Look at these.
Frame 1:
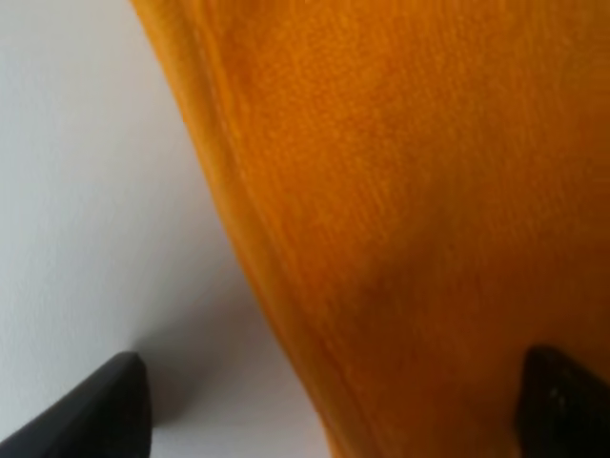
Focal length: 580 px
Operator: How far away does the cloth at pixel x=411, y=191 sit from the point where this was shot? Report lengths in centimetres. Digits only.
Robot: 10.0
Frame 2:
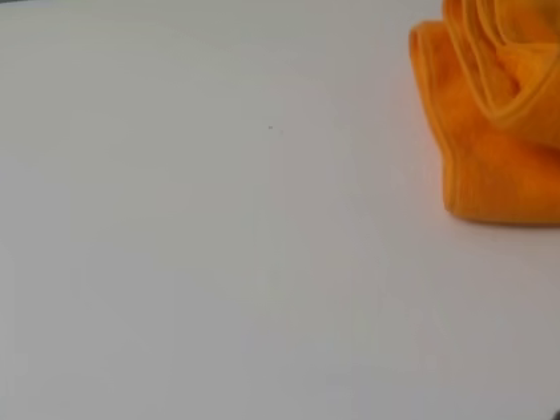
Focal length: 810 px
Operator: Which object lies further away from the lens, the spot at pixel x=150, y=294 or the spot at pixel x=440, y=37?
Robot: spot at pixel x=440, y=37
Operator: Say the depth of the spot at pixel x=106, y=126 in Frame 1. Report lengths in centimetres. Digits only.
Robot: 9.1
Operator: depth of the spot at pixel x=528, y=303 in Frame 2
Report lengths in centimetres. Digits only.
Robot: 43.8
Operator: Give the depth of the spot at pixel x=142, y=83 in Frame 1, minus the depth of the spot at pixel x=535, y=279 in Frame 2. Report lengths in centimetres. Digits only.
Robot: -35.8
